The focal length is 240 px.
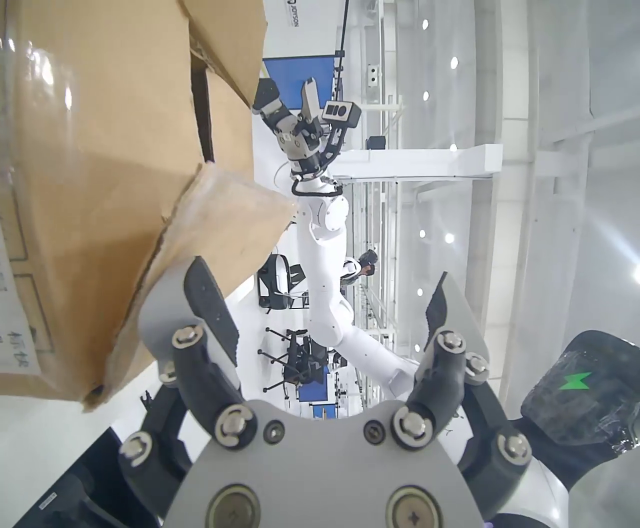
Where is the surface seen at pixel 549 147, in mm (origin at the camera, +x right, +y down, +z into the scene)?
(4983, -2622, 5009)

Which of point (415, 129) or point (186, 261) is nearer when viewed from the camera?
point (186, 261)

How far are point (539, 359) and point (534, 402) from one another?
6988 mm

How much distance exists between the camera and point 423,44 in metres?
5.668

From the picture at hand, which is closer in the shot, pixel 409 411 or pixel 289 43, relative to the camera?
pixel 409 411

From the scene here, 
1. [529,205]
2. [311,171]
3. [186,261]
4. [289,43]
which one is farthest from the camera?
[529,205]

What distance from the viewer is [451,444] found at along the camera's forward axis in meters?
0.324

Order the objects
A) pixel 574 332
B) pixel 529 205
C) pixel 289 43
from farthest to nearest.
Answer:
pixel 529 205
pixel 574 332
pixel 289 43

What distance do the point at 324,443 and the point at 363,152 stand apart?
20.160ft

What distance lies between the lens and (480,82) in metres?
5.152

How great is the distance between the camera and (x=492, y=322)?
6.329m

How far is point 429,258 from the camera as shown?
23.670 feet

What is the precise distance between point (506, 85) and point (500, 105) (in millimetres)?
398

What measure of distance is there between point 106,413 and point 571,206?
736.6 centimetres

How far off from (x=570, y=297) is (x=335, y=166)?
19.276ft

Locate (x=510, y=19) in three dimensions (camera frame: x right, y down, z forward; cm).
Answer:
(379.9, -509.8, 433.1)

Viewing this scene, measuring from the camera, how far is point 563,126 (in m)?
4.547

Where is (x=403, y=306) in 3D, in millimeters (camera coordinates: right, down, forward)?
(2403, 1355, 7499)

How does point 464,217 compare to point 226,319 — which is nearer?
point 226,319

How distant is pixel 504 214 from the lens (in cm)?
568.8

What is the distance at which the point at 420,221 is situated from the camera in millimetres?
7063

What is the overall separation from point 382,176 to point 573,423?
5952 mm

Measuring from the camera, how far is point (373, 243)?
7.448 meters
